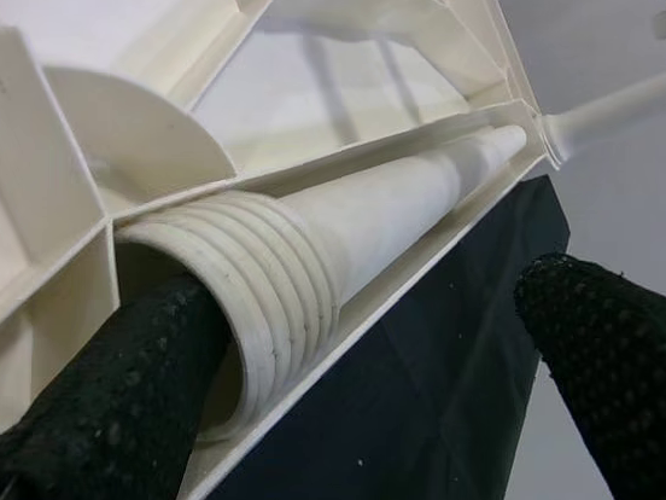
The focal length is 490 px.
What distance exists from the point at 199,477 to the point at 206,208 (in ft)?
0.162

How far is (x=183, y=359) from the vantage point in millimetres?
71

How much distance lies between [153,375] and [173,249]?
0.022 meters

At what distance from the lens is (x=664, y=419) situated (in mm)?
63

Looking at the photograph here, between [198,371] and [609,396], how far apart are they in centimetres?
6.2

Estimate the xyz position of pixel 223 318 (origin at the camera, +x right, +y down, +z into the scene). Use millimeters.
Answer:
(-18, 11, 82)

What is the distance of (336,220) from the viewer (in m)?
0.121

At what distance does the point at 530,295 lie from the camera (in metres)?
0.098

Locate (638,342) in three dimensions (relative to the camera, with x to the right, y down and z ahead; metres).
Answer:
(0.043, 0.013, 0.068)

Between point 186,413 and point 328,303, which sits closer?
point 186,413

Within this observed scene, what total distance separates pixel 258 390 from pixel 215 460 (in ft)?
0.064

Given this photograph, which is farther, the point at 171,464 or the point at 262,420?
the point at 262,420

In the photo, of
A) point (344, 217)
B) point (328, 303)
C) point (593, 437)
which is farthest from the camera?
point (344, 217)

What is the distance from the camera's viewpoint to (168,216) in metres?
0.086

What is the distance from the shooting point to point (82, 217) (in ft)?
0.276

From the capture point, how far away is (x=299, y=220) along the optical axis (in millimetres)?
99

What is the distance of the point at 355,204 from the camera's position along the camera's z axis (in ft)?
0.445

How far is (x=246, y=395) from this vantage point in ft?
0.270

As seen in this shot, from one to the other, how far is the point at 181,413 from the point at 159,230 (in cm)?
2.9

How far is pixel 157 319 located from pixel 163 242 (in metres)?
0.015

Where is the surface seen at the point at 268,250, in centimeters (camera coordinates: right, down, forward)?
(-1.2, 0.0, 8.9)

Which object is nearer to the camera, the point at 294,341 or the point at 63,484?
the point at 63,484

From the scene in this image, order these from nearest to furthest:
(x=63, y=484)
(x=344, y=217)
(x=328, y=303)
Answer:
(x=63, y=484) → (x=328, y=303) → (x=344, y=217)
